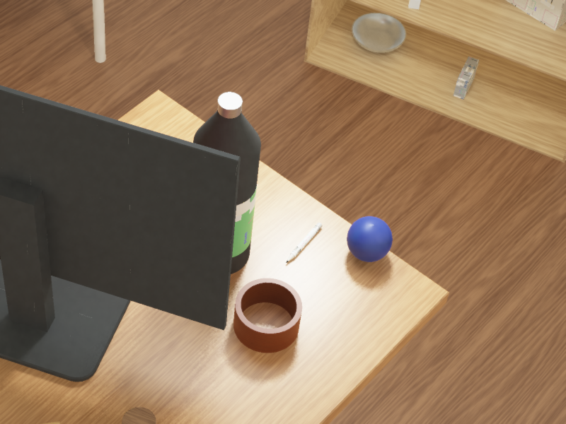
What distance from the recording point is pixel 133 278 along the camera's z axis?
5.297 feet

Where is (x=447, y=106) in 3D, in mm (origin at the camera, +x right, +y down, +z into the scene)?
(427, -274, 3341)

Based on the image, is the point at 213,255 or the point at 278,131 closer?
the point at 213,255

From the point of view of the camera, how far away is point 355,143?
3243mm

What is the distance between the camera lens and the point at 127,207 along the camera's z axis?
150.8cm

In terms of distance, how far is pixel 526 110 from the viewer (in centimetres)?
335.5

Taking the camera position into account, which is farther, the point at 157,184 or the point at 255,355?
the point at 255,355

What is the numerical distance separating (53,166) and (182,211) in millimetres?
160

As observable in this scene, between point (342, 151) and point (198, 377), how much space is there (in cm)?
157.5

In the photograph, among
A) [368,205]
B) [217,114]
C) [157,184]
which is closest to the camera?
[157,184]

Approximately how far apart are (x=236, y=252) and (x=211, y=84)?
1593mm

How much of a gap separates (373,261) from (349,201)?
1.291 meters

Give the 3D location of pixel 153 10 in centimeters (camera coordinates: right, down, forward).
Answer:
(-34.9, -54.5, 348.6)

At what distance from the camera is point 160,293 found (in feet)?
5.320

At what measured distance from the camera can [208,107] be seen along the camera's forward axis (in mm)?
3279

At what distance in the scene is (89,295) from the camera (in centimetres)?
177.0

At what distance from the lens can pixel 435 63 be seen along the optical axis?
11.282ft
